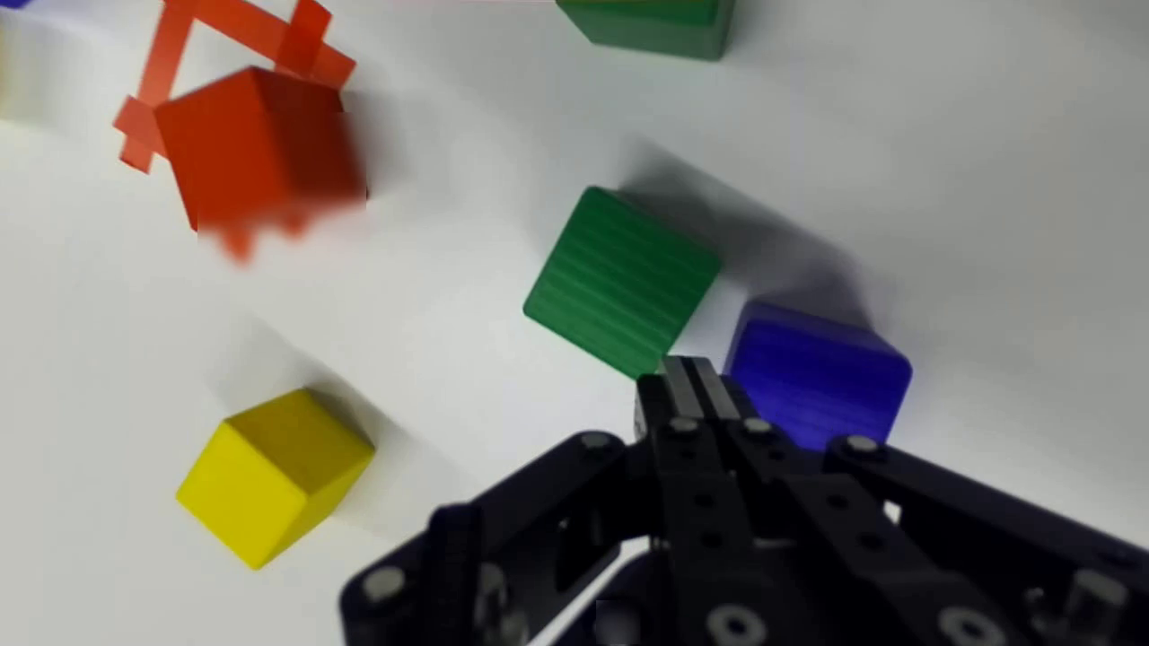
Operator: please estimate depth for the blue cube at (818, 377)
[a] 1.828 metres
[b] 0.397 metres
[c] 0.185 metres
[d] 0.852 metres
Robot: c
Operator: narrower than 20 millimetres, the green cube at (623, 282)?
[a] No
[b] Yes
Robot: a
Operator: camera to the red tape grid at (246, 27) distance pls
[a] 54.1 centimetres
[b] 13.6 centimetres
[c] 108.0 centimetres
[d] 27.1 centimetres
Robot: d
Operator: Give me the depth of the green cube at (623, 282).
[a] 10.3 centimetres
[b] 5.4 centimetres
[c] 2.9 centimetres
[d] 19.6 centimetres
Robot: d
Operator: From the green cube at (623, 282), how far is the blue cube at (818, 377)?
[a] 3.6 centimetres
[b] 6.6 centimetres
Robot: b
